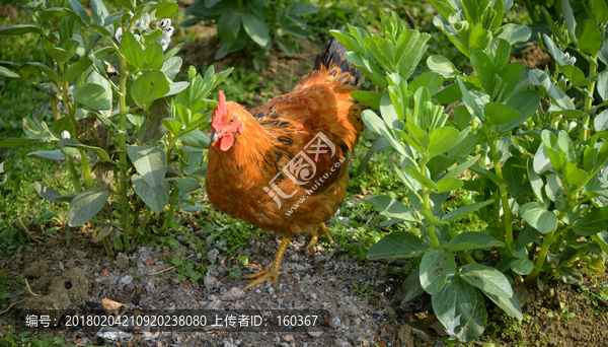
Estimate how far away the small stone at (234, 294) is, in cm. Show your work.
Endpoints: (221, 299), (244, 291)
True size ~ 16.3 cm
Size in pixels = sqrt((244 - 221)**2 + (299 - 291)**2) = 24 px
Focal length ~ 450 px
Distance from the camera = focal length * true size / size in pixels = 450 * 16.3 / 24 = 305.6 cm
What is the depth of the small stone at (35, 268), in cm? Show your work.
Endpoints: (26, 277), (46, 261)
True size ~ 17.0 cm
Size in pixels = sqrt((46 - 26)**2 + (277 - 261)**2) = 26 px
Distance from the camera = focal length * true size / size in pixels = 450 * 17.0 / 26 = 294.2 cm
